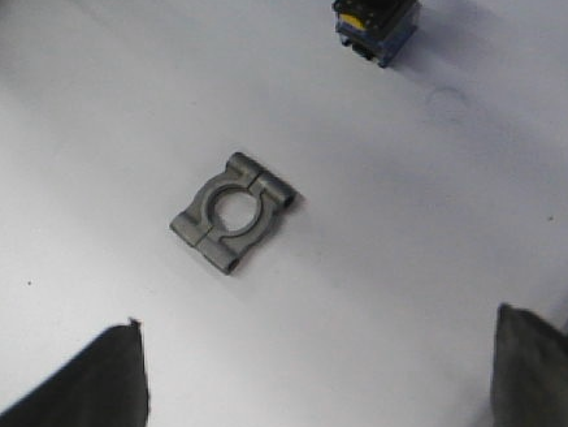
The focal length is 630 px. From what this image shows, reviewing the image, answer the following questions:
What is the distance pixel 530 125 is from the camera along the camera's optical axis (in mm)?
297

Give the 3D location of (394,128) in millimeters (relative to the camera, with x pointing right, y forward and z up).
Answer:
(54, 310, 42)

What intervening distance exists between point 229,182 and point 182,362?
0.09m

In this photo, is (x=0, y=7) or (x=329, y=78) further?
(x=0, y=7)

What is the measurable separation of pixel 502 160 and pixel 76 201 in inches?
8.30

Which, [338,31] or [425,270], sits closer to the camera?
[425,270]

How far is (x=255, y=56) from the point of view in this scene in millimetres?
338

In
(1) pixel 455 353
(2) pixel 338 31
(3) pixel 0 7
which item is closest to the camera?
(1) pixel 455 353

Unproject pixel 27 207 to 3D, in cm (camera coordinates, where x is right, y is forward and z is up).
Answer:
(-12.9, 33.2, 0.3)

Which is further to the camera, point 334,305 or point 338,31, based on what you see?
point 338,31

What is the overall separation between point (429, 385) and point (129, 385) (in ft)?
0.61

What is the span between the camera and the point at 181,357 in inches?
11.51

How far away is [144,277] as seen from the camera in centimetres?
30.8

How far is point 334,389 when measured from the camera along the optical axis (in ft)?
0.90

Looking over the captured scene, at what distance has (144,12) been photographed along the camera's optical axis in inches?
14.22

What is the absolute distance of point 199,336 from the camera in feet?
0.96

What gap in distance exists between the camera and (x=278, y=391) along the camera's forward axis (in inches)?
11.01

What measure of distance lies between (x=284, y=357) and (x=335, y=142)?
4.16 inches

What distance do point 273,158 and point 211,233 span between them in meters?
0.05

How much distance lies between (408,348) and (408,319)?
0.040 ft

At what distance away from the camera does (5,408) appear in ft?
0.98

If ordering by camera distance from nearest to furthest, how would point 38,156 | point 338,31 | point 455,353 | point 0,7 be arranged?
point 455,353 < point 338,31 < point 38,156 < point 0,7

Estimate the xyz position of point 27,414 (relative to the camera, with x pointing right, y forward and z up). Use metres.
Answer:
(-0.033, 0.087, -0.026)
